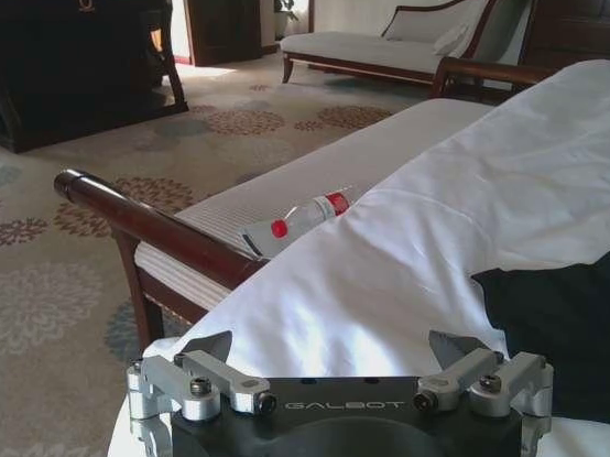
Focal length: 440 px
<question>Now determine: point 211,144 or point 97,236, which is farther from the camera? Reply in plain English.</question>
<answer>Point 211,144 is deeper.</answer>
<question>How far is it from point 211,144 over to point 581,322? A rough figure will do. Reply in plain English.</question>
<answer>About 8 ft apart.</answer>
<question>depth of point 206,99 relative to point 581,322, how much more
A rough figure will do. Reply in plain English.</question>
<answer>Roughly 10 ft.</answer>
